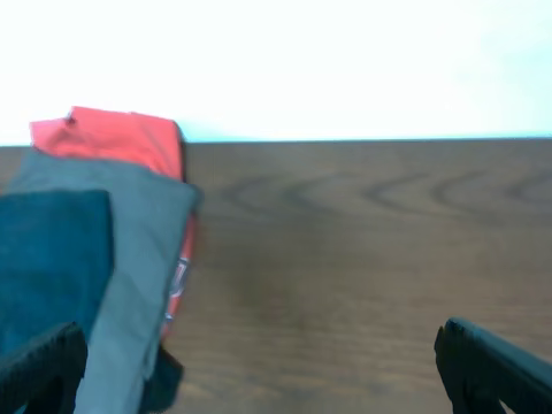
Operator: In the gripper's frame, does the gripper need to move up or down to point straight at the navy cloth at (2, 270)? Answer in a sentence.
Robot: For pointing at the navy cloth at (2, 270), the required vertical shift in gripper coordinates is down.
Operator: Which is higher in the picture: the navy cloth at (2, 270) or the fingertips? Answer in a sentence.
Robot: In the picture, the navy cloth at (2, 270) appears higher than the fingertips.
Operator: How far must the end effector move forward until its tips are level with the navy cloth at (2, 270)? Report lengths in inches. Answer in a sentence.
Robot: The gripper's remaining advance to be level with the navy cloth at (2, 270) is 10.6 inches.
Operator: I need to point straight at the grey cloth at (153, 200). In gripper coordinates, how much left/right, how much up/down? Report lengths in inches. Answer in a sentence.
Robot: Aligning the claw with the grey cloth at (153, 200) in gripper coordinates takes 5.3 inches left and 4.8 inches down.
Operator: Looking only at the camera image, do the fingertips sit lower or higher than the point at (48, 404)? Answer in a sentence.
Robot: In the camera image, the fingertips appear higher than the point at (48, 404).
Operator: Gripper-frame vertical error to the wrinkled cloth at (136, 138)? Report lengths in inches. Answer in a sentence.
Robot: The up/down offset of the wrinkled cloth at (136, 138) from the tool axis, in the tool frame, is 2.5 inches down.
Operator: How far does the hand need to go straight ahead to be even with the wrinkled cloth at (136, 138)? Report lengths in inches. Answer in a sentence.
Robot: The gripper's remaining advance to be level with the wrinkled cloth at (136, 138) is 16.2 inches.
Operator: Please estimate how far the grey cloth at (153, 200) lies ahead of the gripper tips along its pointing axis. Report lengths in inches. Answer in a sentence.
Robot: The gripper's remaining advance to be level with the grey cloth at (153, 200) is 13.5 inches.
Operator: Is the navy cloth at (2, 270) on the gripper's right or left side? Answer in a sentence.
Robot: To center on the navy cloth at (2, 270), the arm must translate left.
